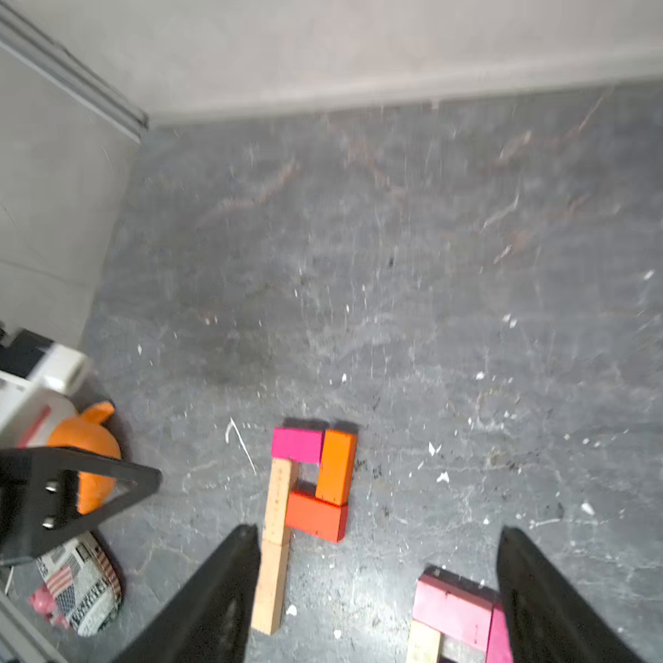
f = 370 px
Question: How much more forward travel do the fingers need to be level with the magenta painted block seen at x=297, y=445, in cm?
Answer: 22.7 cm.

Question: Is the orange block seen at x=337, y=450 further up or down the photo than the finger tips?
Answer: The orange block seen at x=337, y=450 is further up in the photo.

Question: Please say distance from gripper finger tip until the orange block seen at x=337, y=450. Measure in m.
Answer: That's about 0.274 m.

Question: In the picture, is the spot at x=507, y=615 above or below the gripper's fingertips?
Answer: The spot at x=507, y=615 appears below the gripper's fingertips in the picture.

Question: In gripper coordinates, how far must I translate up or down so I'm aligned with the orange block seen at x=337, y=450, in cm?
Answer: The gripper's vertical error to the orange block seen at x=337, y=450, expressed in its own frame, is 16.8 cm down.

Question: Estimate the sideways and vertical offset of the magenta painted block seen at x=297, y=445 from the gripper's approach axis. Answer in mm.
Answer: The gripper should go 89 mm to the left and 177 mm down.

